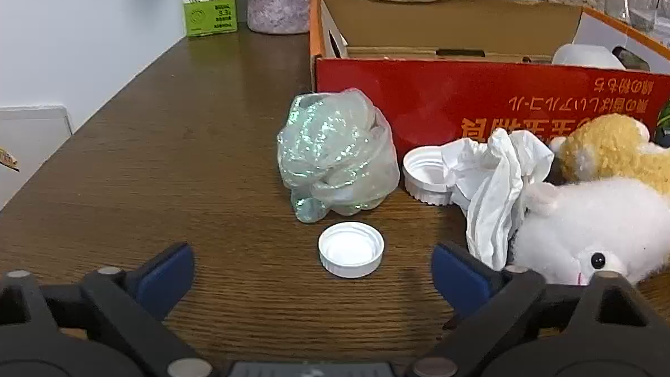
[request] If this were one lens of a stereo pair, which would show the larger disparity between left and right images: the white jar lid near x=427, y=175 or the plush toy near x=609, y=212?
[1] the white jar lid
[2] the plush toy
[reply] [2] the plush toy
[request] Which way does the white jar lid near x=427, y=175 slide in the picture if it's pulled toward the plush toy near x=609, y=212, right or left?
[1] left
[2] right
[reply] [2] right
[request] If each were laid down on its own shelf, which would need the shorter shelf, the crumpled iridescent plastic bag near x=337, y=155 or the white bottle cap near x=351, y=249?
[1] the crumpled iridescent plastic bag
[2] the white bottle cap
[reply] [2] the white bottle cap
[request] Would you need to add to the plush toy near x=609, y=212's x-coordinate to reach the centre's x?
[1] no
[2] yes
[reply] [1] no
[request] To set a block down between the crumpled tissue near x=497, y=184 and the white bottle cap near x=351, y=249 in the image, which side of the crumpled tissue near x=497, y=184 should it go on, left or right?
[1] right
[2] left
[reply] [2] left
